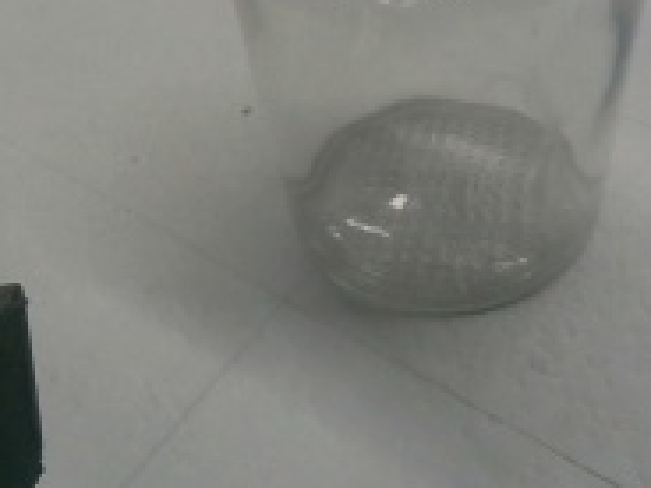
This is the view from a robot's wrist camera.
Operator: What's the range from the camera to the point at (567, 419)?
Robot: ~152 mm.
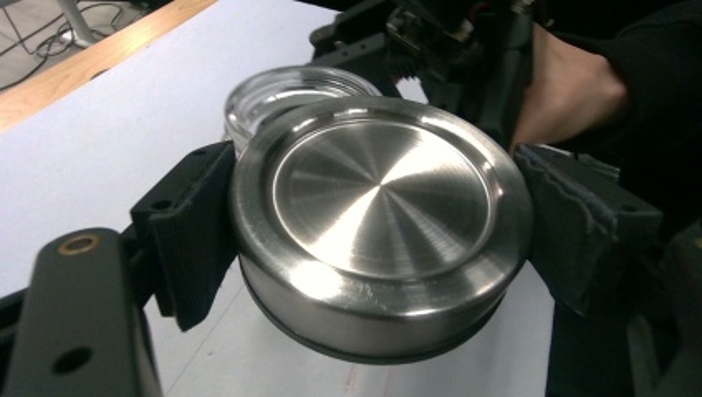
Operator: What's the range from the camera to the round brushed-steel lid at (381, 191)?
Robot: ~94 mm.
